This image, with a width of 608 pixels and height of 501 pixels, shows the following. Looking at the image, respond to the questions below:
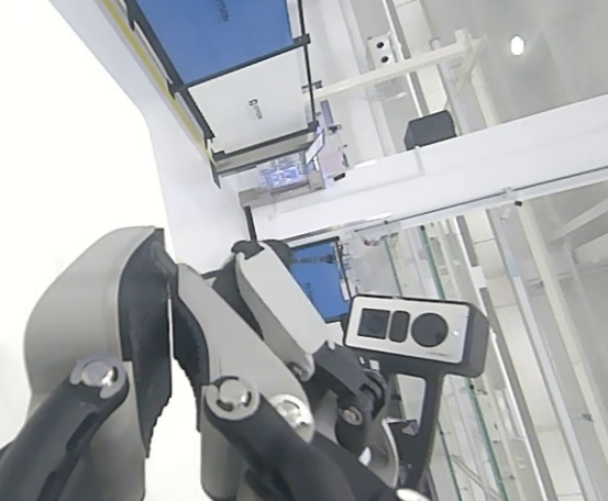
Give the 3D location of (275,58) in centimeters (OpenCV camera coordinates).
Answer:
(-17.5, -99.2, 256.7)

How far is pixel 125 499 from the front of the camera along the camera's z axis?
3.66 inches

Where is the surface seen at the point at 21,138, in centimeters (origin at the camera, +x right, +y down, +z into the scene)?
(-22.3, -8.9, 34.0)

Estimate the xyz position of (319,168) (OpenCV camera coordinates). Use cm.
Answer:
(5.1, -56.8, 354.6)

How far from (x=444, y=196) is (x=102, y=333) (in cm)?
329.9

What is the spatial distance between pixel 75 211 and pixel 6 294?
0.147 meters

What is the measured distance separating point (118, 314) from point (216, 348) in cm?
2.2

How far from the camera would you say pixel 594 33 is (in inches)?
144.75

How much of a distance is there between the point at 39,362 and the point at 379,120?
14.801 feet

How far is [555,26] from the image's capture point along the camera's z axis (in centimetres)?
393.4

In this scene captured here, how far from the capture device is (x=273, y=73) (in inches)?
104.88

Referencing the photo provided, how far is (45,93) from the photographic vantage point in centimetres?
39.5

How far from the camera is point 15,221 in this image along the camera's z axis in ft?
1.026

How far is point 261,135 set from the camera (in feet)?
10.723

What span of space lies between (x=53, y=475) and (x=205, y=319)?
4.8cm

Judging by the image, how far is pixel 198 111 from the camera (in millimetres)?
2821

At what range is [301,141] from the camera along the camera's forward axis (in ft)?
11.175
